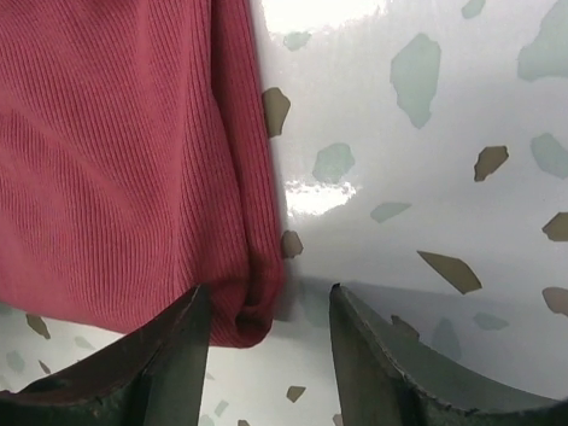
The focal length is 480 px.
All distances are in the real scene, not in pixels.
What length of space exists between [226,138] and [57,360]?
0.591 ft

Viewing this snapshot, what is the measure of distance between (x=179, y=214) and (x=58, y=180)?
56mm

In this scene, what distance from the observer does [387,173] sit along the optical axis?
0.434 ft

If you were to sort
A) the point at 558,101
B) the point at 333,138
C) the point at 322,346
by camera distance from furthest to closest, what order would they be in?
the point at 322,346
the point at 333,138
the point at 558,101

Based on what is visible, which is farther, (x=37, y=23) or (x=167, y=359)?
(x=37, y=23)

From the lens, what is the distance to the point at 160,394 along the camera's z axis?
0.272 ft

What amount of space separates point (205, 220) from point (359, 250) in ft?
0.15

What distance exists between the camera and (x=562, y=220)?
0.374 ft

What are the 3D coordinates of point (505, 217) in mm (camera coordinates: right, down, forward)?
(56, 1, 120)

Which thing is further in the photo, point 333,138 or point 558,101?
point 333,138

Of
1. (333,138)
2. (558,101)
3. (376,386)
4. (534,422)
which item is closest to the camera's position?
(534,422)

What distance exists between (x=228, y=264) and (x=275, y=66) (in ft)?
0.20

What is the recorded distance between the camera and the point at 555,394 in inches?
4.90

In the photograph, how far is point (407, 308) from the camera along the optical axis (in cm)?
14.0

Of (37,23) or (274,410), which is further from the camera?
(274,410)

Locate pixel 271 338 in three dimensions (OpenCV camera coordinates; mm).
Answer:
(-4, 45, 169)

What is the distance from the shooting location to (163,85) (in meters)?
0.15

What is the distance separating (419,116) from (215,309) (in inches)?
3.28

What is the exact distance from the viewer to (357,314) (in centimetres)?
11.6

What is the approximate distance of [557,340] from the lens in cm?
12.1

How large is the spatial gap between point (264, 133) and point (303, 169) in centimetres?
1.6

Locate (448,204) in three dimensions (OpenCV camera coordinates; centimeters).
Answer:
(4.3, -0.2, 12.6)

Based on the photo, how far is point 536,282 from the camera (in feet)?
0.40
